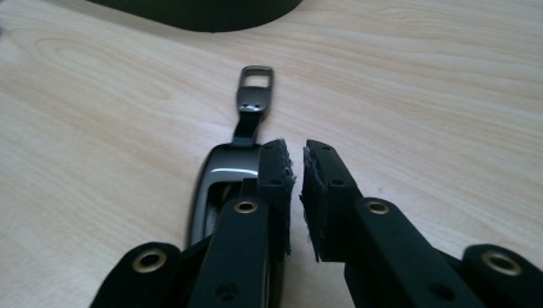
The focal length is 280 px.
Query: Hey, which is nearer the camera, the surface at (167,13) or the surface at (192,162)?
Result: The surface at (192,162)
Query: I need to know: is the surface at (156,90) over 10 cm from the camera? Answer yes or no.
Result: Yes
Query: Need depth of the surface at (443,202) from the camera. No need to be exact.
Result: 13 cm
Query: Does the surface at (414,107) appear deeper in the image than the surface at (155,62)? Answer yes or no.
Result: No
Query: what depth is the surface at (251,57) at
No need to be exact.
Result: 19 cm
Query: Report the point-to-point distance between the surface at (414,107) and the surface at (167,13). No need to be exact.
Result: 18 cm
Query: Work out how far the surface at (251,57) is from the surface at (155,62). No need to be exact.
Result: 7 cm
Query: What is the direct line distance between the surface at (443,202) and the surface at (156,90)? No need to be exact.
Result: 17 cm
